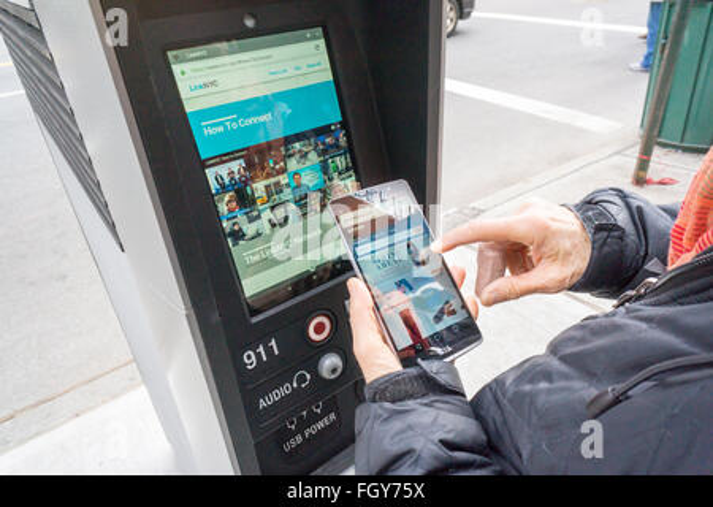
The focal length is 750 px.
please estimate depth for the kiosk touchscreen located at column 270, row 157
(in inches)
21.5 inches or so.
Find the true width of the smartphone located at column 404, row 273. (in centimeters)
Close to 6.2 centimeters.
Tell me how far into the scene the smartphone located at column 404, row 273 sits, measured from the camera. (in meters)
About 0.587 meters from the camera.
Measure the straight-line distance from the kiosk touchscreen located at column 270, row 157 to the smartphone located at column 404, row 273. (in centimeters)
Looks like 13.9 centimeters.
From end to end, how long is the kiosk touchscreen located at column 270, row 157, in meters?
Probably 0.189 meters.
